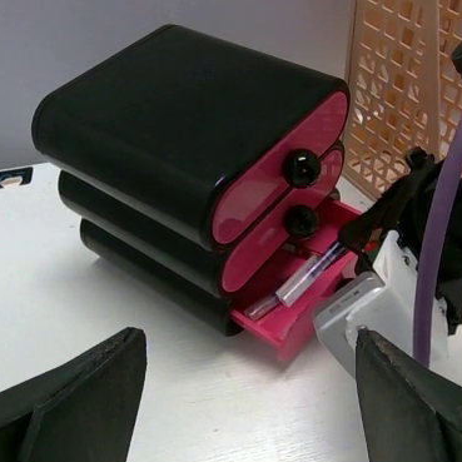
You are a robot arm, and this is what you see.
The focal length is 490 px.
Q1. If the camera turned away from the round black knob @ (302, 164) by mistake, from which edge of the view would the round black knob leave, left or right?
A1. right

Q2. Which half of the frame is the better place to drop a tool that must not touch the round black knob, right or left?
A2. left

